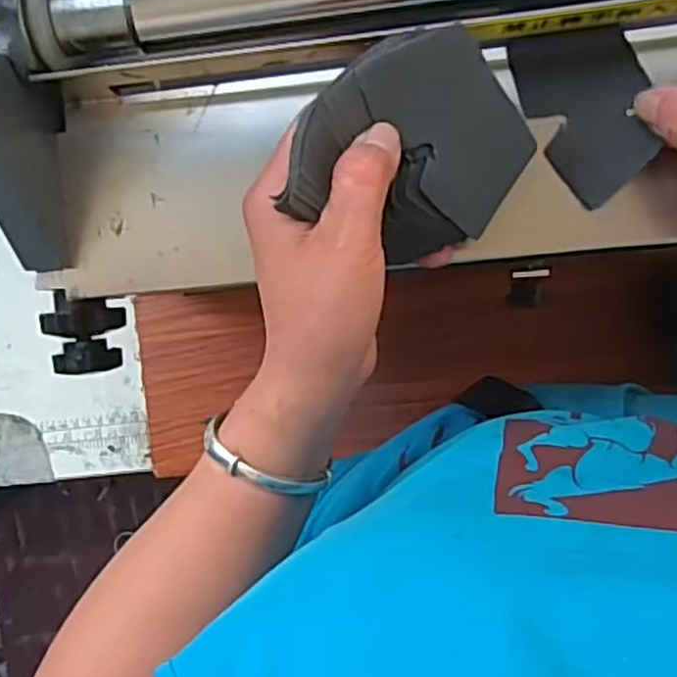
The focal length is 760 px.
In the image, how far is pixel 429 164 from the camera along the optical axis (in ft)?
1.068

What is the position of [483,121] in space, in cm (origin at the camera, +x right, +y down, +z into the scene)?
(6.1, -9.2, 33.1)

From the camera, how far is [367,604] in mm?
212

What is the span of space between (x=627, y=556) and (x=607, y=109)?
0.232 meters

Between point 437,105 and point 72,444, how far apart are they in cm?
41.8

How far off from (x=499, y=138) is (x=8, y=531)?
1271 millimetres

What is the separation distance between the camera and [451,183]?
0.330 m

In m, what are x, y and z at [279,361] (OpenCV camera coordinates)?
(-0.024, 0.009, 0.313)

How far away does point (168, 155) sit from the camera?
384 mm

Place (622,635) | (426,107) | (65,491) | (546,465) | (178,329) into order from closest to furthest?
(622,635) < (546,465) < (426,107) < (178,329) < (65,491)

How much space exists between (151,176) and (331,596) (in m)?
0.247

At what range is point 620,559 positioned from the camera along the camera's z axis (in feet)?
0.692

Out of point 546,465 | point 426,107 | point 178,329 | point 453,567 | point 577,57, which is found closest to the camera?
point 453,567

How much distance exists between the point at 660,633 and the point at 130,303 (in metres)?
0.482

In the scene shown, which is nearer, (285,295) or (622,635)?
(622,635)

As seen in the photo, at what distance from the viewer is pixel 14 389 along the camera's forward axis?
60.0cm

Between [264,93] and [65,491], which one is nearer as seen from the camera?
[264,93]

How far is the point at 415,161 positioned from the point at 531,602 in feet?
0.634

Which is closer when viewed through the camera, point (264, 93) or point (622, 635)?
point (622, 635)

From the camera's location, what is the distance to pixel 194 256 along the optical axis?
0.389 metres

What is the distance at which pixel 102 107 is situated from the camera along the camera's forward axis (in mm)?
387

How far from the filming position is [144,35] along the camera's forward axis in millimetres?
348

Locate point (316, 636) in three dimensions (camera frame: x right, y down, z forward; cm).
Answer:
(-0.6, 8.2, 20.8)
